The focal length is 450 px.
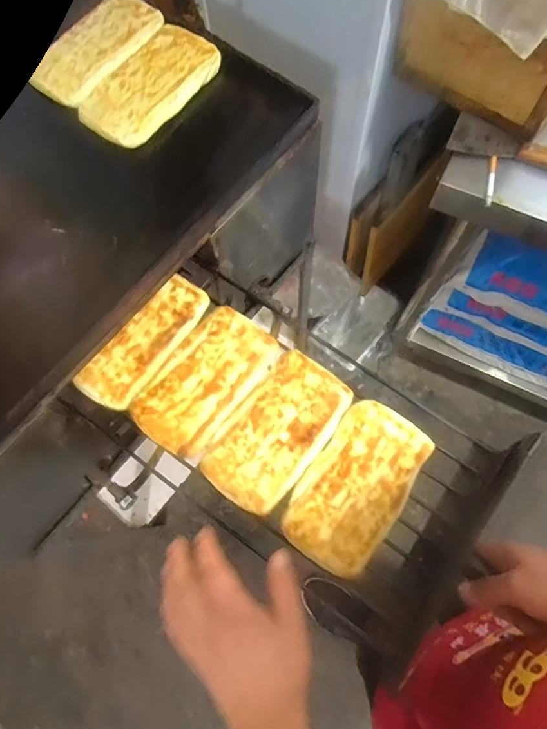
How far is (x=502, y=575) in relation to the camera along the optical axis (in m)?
0.391

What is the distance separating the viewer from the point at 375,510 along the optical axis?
44.3 cm

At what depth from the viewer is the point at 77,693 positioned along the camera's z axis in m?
1.141

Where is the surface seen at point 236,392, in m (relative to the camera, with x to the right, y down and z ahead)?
(-0.041, 0.031, 0.493)

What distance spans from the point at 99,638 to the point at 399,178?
133.8 centimetres

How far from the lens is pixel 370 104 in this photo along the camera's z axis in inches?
30.72

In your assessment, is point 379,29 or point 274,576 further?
point 379,29

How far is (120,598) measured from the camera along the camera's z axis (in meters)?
1.198

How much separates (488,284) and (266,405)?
2.150 feet

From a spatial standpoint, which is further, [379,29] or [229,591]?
[379,29]

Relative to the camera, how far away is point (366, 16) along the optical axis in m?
0.665

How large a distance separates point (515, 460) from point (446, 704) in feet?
0.913

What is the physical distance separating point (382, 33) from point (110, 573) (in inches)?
52.07

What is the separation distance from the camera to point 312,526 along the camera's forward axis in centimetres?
43.9

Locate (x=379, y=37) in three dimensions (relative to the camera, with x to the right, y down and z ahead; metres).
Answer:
(0.159, -0.488, 0.670)

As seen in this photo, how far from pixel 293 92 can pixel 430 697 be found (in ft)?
2.367

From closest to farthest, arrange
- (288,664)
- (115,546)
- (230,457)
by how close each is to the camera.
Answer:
(288,664)
(230,457)
(115,546)

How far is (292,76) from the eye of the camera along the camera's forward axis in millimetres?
826

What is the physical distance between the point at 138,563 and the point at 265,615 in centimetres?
100.0

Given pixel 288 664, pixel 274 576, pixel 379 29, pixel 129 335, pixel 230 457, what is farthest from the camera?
pixel 379 29

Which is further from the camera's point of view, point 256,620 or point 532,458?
point 532,458

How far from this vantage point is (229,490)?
45.7cm

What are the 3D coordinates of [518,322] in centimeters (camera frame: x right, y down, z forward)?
(56.3, -9.6, 102.9)
